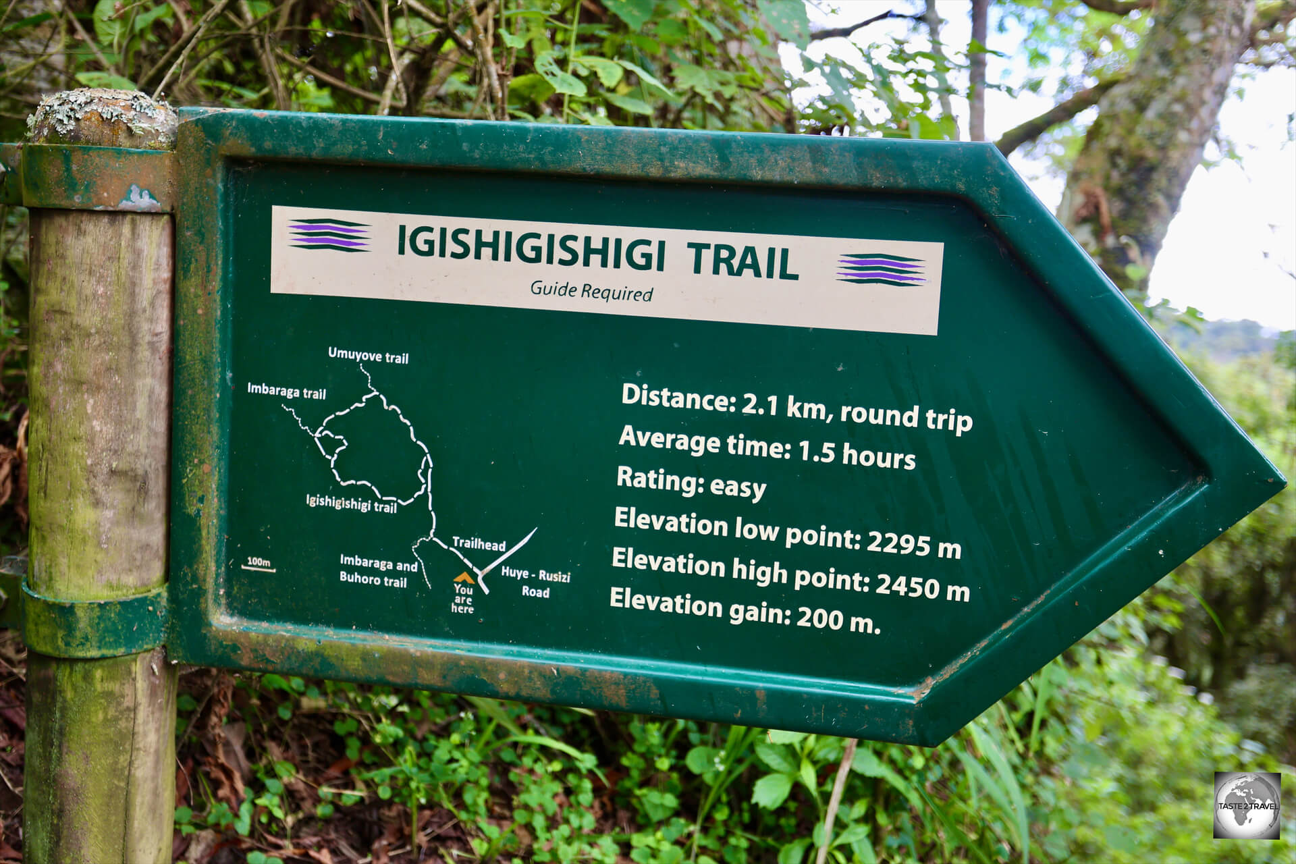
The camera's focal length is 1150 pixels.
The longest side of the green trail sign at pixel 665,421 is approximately 30.5 in.
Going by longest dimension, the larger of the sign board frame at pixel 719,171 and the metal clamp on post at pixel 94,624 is the sign board frame.
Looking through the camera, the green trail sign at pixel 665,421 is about 31.6 in away.
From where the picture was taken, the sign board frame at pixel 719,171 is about 30.5 in away.
